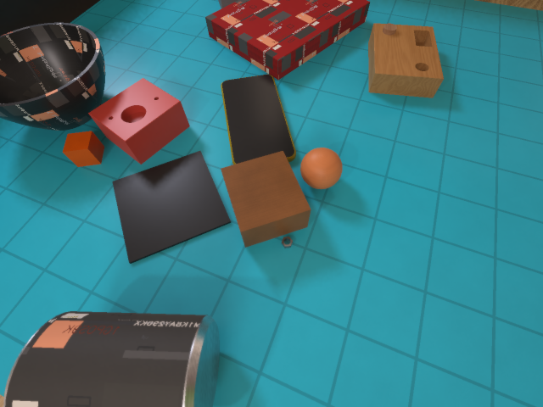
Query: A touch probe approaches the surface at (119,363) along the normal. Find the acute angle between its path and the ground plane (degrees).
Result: 83
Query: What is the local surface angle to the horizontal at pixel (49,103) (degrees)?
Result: 77
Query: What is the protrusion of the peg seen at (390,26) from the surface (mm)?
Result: 6
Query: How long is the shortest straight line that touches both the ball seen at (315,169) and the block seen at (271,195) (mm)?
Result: 12
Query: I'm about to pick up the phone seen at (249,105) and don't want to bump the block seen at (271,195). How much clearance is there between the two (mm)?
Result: 11
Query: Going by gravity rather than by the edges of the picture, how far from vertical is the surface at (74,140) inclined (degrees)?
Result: 90
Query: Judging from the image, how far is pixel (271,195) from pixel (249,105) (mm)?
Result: 158
